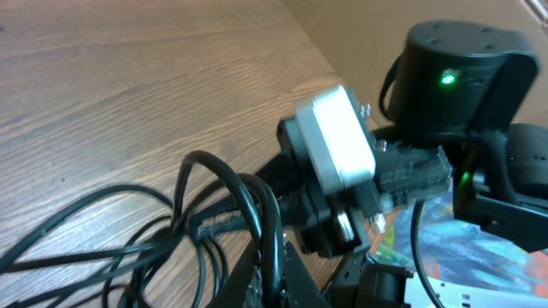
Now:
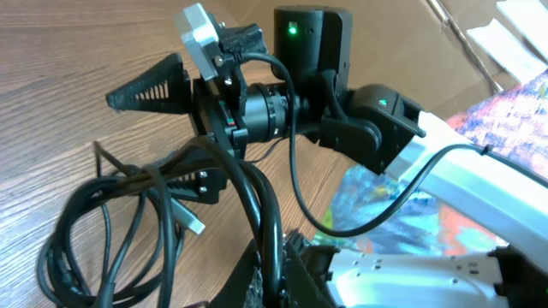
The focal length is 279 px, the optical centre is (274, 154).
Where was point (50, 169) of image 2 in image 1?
[139, 165]
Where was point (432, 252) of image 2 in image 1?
[518, 286]
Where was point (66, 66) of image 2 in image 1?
[154, 74]
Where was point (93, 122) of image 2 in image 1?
[174, 125]
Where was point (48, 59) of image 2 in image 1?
[141, 68]
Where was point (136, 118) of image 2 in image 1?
[210, 122]
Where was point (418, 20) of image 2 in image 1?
[510, 20]
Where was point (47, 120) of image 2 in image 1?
[138, 121]
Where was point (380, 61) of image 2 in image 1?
hidden
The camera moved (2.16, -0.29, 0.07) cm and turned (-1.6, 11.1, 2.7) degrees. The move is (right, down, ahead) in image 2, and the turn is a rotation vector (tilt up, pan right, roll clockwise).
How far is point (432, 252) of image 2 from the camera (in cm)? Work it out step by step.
Match in image 1: (518, 286)
Lens distortion: small
Without the rotation = (518, 286) rotated by (1.6, -11.1, -2.7) degrees = (438, 251)
Parallax in x = 438 − 432 = 6 px, too small to triangulate
Estimated depth ≈ 94.6 cm
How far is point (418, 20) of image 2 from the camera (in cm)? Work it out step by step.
Match in image 1: (510, 20)
Lens distortion: small
Without the rotation = (510, 20) rotated by (1.6, -11.1, -2.7) degrees = (426, 19)
Parallax in x = 426 − 418 = 8 px, too small to triangulate
Estimated depth ≈ 66.7 cm
